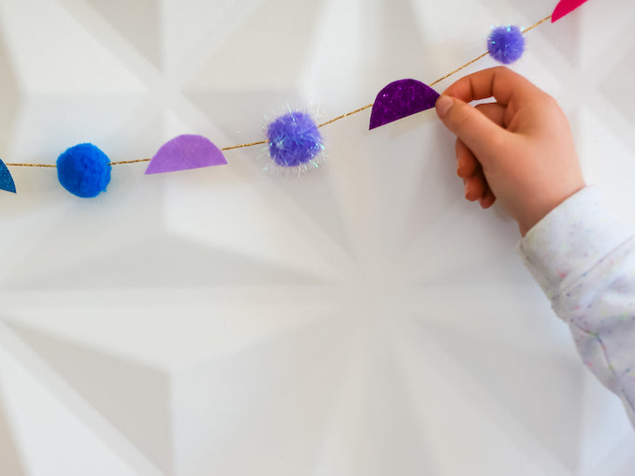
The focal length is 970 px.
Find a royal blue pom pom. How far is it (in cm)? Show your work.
Location: (294, 139)
Endpoints: (294, 166), (295, 111)
Size in pixels = sqrt((295 - 294)^2 + (166 - 111)^2) = 55 px
Physical size: about 2.9 cm
Depth = focal length * physical size / size in pixels = 970 * 2.9 / 55 = 51.1 cm
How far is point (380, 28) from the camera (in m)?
0.519
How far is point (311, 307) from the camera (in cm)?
52.9
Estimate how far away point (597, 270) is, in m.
0.485
